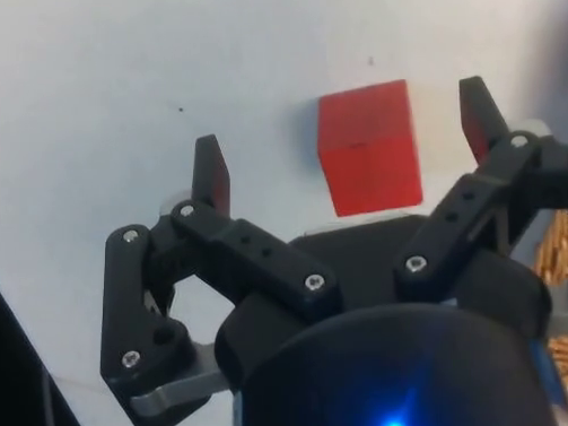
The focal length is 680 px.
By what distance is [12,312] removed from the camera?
21.65 inches

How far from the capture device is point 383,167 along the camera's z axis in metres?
0.357

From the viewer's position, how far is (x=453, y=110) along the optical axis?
1.283ft

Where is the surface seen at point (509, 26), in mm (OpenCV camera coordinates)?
(114, -94, 355)

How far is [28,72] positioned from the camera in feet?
1.290

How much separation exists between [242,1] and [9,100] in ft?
0.515

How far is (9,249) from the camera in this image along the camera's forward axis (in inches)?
19.62

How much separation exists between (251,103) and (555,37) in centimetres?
16.3

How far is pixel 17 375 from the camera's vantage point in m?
0.654

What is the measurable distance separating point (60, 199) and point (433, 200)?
24.6 cm

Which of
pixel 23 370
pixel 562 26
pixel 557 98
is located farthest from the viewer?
pixel 23 370

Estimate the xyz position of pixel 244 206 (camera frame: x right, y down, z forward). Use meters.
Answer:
(-0.026, -0.004, 0.452)

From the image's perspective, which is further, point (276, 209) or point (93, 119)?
point (276, 209)

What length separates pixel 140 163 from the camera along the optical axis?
434 mm

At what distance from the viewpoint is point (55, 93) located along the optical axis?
402 millimetres

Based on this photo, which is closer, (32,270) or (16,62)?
(16,62)

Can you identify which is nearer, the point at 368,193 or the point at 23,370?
the point at 368,193

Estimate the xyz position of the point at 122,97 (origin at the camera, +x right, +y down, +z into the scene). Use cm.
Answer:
(-9.5, -6.8, 40.0)

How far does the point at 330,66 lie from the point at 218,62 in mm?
62

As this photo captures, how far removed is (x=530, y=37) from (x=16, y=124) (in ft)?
0.980

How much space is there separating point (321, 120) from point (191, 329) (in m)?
0.244

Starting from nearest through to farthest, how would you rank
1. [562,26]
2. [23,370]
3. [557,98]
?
[562,26], [557,98], [23,370]

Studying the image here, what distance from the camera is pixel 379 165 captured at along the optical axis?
357 millimetres
